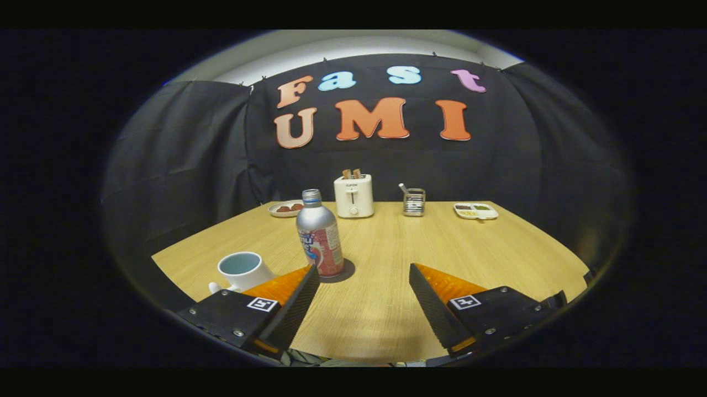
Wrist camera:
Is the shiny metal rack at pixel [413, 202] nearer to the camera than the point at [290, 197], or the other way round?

shiny metal rack at pixel [413, 202]

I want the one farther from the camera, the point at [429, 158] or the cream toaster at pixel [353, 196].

point at [429, 158]

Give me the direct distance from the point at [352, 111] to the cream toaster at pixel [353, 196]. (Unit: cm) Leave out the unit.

58.2

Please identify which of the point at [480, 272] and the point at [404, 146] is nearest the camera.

point at [480, 272]

